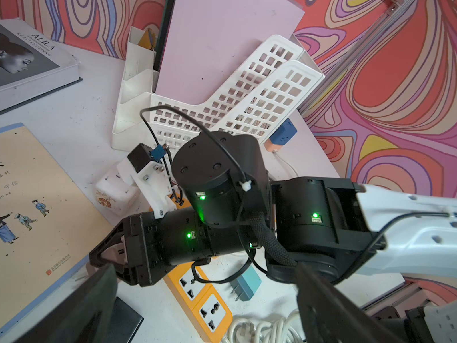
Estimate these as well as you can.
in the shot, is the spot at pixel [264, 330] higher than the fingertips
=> no
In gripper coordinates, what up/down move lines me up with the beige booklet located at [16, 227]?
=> down: 0.103 metres
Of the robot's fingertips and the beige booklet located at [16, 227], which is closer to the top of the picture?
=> the beige booklet located at [16, 227]
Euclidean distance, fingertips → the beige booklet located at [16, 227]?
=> about 0.317 metres
